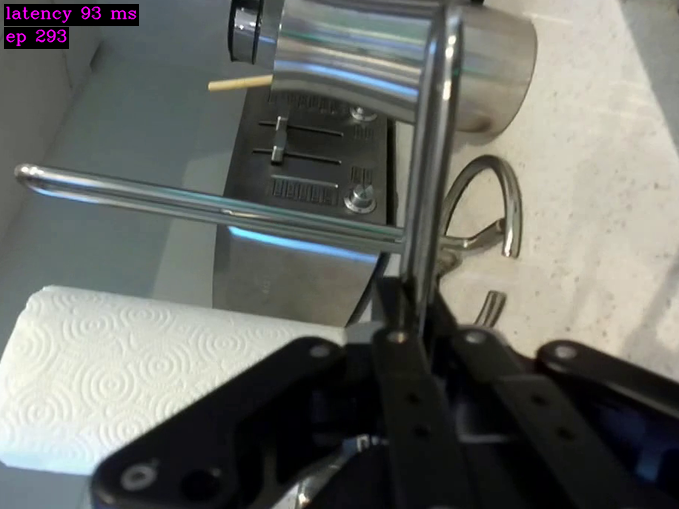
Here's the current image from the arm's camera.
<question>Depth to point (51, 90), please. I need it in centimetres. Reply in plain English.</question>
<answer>The camera sees point (51, 90) at a depth of 82.1 centimetres.</answer>
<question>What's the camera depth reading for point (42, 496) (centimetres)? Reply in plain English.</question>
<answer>The distance from the camera to point (42, 496) is 62.3 centimetres.</answer>
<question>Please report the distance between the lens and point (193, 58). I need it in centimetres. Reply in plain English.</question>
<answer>In camera coordinates, point (193, 58) has a depth of 100.7 centimetres.</answer>
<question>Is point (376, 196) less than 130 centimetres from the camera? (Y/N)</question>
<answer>Y.</answer>
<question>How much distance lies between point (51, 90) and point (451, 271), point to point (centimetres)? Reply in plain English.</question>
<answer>As the crow flies, point (51, 90) to point (451, 271) is 72.1 centimetres.</answer>
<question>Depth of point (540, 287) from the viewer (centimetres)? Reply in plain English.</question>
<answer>Point (540, 287) sits 30.0 centimetres from the camera.</answer>
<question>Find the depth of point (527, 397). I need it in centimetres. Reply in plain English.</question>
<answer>The z-distance from the camera to point (527, 397) is 10.0 centimetres.</answer>
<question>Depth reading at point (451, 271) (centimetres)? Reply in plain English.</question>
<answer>Point (451, 271) appears at a camera distance of 42.0 centimetres.</answer>
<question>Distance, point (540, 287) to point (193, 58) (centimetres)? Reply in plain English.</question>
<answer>The distance from point (540, 287) to point (193, 58) is 89.2 centimetres.</answer>
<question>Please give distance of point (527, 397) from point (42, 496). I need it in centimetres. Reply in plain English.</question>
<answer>The Euclidean distance from point (527, 397) to point (42, 496) measures 70.0 centimetres.</answer>
